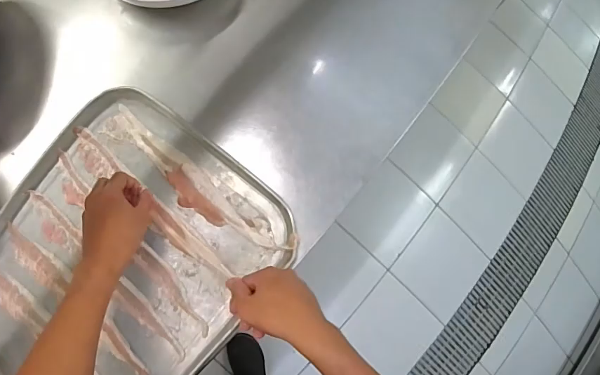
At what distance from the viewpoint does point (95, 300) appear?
378mm

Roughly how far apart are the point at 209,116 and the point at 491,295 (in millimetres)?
1340

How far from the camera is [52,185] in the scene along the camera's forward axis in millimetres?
537

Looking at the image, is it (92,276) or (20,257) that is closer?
(92,276)

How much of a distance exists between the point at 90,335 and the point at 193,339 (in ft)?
0.615

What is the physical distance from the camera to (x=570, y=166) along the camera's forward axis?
1.591 meters

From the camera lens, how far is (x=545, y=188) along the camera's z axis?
1585mm

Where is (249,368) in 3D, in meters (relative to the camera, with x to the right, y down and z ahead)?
(-0.137, 0.536, 1.202)

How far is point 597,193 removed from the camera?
155.5cm

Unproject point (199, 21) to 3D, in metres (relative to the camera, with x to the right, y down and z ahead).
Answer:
(-0.145, -0.264, 0.631)

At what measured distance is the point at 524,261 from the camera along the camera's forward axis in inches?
60.36

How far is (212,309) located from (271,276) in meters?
0.118

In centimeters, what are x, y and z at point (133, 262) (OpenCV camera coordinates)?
(-21.8, 9.6, 53.1)

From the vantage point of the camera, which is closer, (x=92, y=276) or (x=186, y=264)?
(x=92, y=276)

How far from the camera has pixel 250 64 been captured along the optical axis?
0.626 metres

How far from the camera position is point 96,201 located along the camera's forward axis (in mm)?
460

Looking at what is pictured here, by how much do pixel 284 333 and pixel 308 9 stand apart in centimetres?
49.4

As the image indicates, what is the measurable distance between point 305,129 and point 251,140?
0.081m

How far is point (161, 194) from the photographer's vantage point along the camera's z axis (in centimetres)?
56.0

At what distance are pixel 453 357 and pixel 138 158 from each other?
1.355 metres
